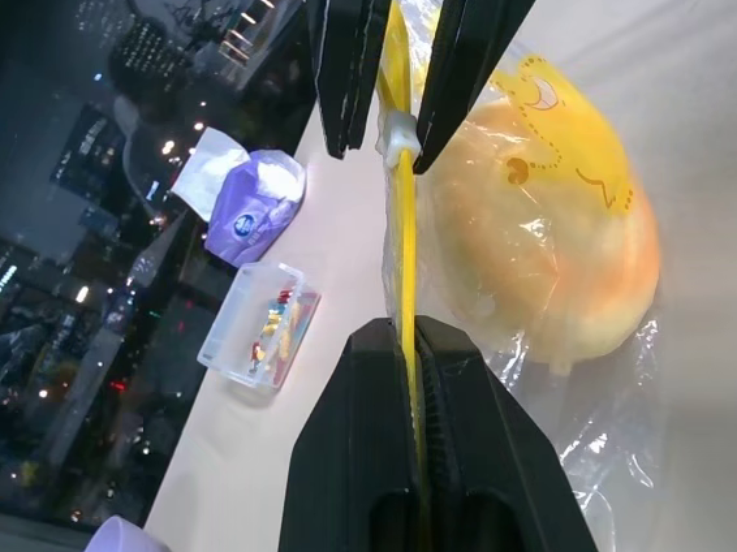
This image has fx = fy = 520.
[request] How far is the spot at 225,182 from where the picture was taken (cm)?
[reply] 54.3 cm
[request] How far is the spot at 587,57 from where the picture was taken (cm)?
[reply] 27.8 cm
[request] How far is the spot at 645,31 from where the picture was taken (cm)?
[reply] 25.5 cm
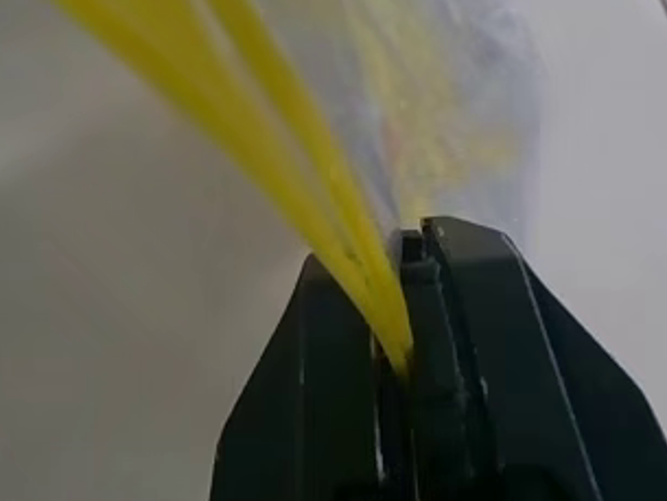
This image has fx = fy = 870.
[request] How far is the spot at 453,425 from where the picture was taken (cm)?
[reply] 6.7 cm
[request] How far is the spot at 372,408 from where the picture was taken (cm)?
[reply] 6.7 cm
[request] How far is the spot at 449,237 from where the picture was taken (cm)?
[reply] 8.2 cm
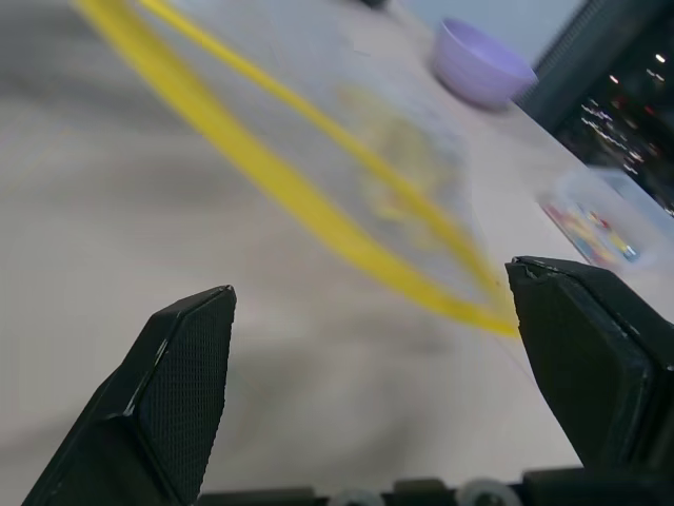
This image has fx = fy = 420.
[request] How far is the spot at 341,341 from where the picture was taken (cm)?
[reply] 18.7 cm
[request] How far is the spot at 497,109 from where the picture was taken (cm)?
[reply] 49.6 cm
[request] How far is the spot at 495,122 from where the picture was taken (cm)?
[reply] 46.6 cm
